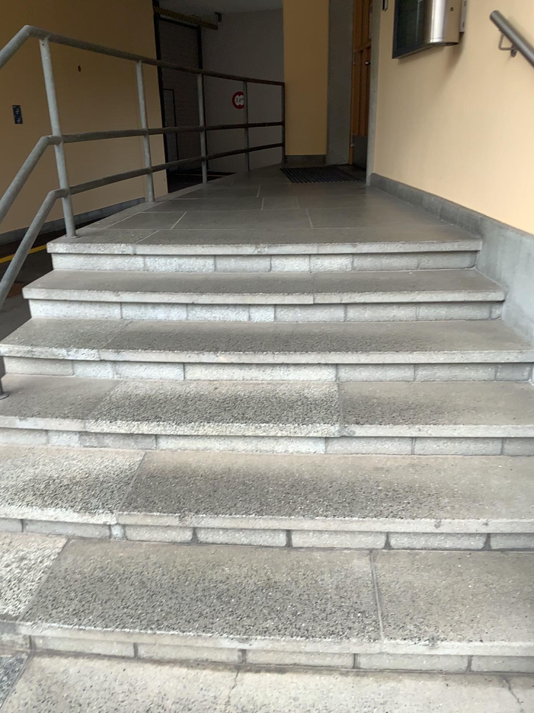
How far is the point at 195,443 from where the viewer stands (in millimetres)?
2156

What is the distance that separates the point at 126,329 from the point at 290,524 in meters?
1.15

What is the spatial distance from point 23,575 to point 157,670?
1.63 ft

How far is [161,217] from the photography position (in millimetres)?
3625

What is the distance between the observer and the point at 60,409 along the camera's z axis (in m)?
2.28

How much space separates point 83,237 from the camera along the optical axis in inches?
124

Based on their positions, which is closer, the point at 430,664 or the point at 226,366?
the point at 430,664

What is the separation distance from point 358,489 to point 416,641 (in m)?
0.50

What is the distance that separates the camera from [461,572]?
1.80m

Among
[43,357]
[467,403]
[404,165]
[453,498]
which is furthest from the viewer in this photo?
[404,165]

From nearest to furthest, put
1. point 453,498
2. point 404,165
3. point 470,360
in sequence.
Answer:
point 453,498 → point 470,360 → point 404,165

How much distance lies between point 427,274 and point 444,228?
0.47m

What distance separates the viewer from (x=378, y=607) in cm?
168

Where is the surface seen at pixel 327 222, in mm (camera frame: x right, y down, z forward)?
(321, -712, 3240)

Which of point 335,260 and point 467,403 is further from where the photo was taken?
point 335,260

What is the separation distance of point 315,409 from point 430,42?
2.41 m

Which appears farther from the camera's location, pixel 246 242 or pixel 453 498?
pixel 246 242

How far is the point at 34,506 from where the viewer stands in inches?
76.4

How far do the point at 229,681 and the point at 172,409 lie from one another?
3.05 ft

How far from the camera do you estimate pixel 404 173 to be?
4.04 meters

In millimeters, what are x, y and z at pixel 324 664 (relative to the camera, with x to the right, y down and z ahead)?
(158, 851, 1689)

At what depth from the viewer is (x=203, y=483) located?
200 cm

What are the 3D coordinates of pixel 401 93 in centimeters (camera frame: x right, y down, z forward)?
(90, -175, 404)
